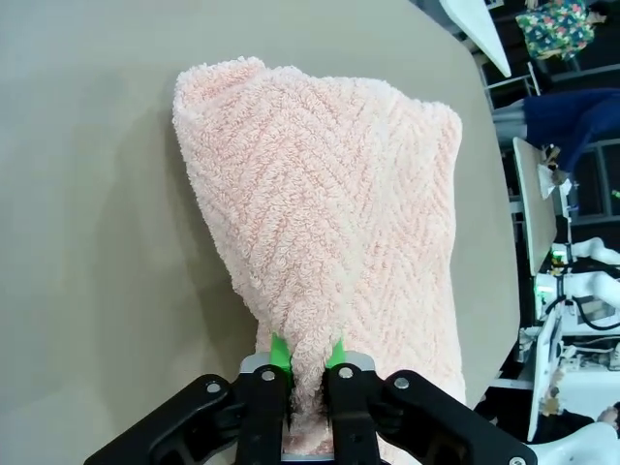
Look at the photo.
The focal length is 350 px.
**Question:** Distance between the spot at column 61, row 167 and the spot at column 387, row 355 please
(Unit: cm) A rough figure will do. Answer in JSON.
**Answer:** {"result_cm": 18}

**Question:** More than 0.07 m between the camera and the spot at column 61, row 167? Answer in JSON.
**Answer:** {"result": true}

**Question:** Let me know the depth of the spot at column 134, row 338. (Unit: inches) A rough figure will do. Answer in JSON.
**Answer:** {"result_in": 6}

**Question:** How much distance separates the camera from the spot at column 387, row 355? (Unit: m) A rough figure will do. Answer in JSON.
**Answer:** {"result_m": 0.16}

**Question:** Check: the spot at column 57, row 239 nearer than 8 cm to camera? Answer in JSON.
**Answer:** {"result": false}

